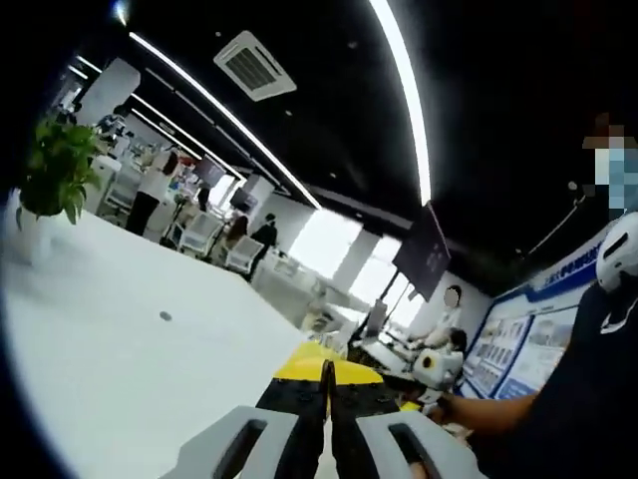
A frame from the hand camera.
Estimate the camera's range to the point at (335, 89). Roughly 1847 millimeters from the viewpoint.
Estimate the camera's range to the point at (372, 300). Roughly 4799 millimeters from the viewpoint.
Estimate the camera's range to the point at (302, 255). Roughly 5845 millimeters from the viewpoint.
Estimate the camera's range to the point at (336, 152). Roughly 3238 millimeters from the viewpoint.
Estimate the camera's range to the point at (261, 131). Roughly 3522 millimeters from the viewpoint.
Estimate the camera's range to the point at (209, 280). Roughly 877 millimeters from the viewpoint.
